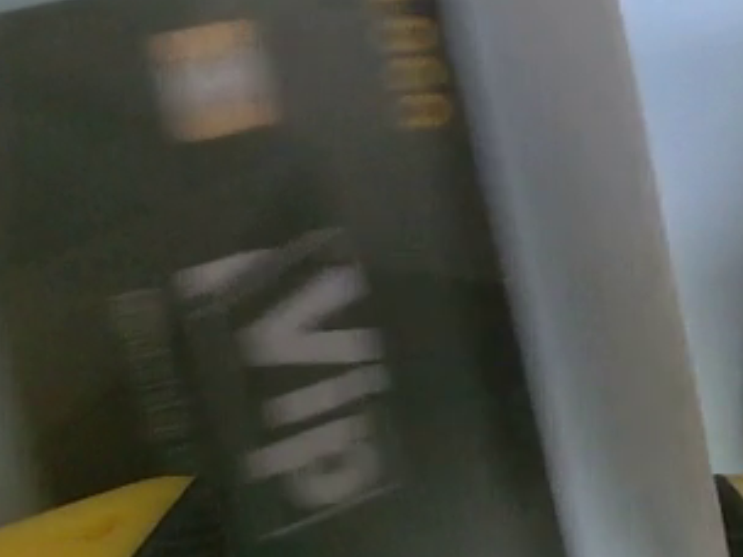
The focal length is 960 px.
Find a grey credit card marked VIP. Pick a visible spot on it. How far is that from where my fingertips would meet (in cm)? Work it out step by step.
Where the fingertips would meet: pixel (461, 520), depth ≈ 9.4 cm
Grey credit card marked VIP: pixel (279, 318), depth ≈ 10.0 cm
Ahead = object depth - fingertip depth = 10.0 - 9.4 = 0.6 cm
Right of the fingertips ≈ -1.9 cm
Down from the fingertips ≈ -1.9 cm
Distance = sqrt(ahead^2 + right^2 + down^2) = sqrt(0.6^2 + (-1.9)^2 + (-1.9)^2) = 2.8 cm
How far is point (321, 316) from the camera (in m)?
0.102
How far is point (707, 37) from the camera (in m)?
0.126
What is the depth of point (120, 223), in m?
0.092
